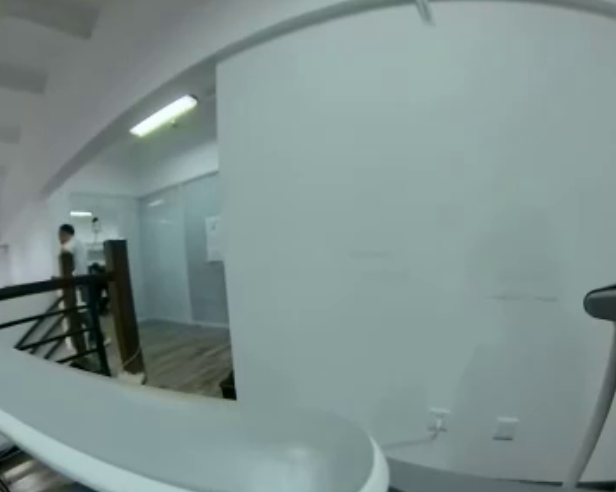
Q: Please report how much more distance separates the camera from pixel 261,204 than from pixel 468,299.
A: around 12.9 in
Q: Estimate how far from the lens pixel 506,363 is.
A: around 31.3 in
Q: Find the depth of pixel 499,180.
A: around 33.6 in
